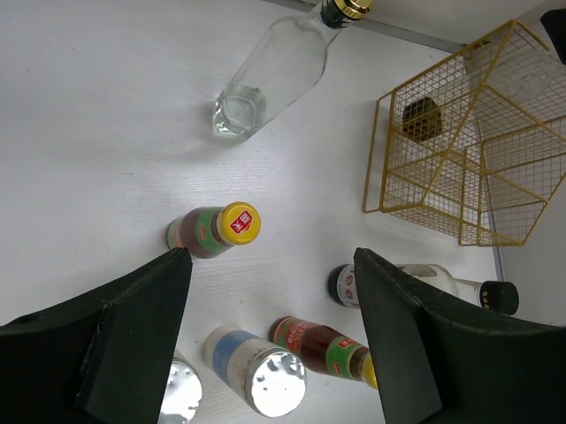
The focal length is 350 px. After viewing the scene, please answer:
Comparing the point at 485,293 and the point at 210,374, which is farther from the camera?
the point at 210,374

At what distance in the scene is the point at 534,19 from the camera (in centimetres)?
73.1

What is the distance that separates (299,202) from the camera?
512 millimetres

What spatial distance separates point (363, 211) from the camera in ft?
1.863

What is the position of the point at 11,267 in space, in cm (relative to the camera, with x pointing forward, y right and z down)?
(34.2, -27.4, 5.0)

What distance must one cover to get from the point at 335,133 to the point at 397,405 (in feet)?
1.657

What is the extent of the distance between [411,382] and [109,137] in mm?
415

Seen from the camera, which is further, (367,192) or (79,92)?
(367,192)

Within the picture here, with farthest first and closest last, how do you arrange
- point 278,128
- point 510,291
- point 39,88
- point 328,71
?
point 328,71 > point 278,128 > point 39,88 > point 510,291

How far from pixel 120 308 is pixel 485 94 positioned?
53.6 cm

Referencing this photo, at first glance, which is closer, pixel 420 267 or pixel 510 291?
pixel 510 291

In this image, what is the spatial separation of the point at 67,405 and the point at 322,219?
471 mm

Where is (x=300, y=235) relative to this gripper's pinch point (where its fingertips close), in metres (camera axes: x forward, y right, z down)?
(0.357, 0.027, 0.011)

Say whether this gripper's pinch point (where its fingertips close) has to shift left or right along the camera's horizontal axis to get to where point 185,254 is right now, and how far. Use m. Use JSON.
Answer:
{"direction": "left", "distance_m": 0.036}

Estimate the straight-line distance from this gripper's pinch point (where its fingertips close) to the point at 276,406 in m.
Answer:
0.213

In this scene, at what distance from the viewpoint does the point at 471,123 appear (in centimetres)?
73.3

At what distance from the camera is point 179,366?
0.268 m

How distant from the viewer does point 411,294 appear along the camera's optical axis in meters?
0.091

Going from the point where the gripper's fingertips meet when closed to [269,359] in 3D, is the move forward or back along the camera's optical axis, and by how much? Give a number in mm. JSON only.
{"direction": "forward", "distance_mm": 154}

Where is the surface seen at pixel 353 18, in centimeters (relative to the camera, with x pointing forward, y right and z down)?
(25.2, 5.0, -14.6)

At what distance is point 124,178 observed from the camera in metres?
0.402

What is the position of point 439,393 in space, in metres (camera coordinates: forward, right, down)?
(0.068, 0.031, 0.035)

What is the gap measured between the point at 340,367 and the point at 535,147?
65.2 cm

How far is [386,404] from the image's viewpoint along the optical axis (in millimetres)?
105

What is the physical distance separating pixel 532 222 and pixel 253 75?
2.254 ft

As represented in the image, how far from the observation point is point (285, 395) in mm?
305

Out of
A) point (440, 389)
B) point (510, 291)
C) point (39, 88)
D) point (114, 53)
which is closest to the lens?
point (440, 389)
